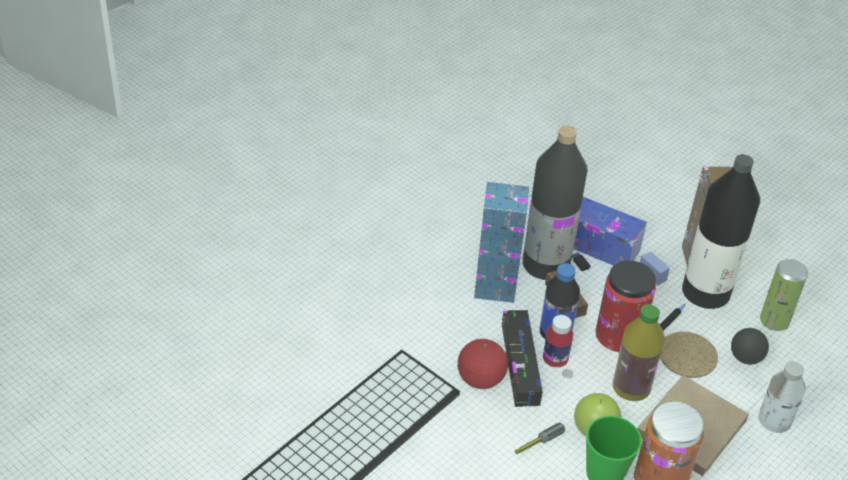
The distance separating the cup at pixel <611, 444> and the bottle at pixel <558, 342> is roughly 0.2 metres.
The distance separating the spot at pixel <770, 133> and the jar at pixel <623, 300> is roughly 0.7 metres.
The distance separating the spot at pixel <548, 255> and the ball at pixel <749, 346> is roughly 0.4 metres.
The distance separating the spot at pixel <685, 176> and the spot at pixel <297, 448> is roughly 1.0 metres.
The distance separating the spot at pixel <581, 226> and the spot at pixel <383, 165> is roughly 0.4 metres.
Seen from the camera, the cup at pixel <611, 444> lies at a depth of 2.0 metres.
Looking through the camera, the ball at pixel <749, 346> is about 2.2 metres away.
